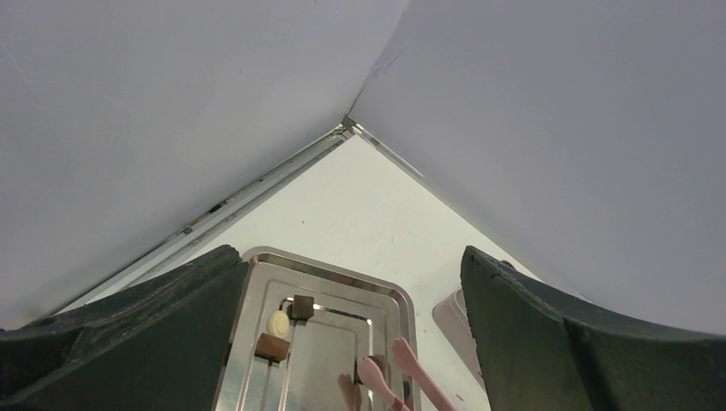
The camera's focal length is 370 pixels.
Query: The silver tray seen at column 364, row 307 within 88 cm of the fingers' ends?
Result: yes
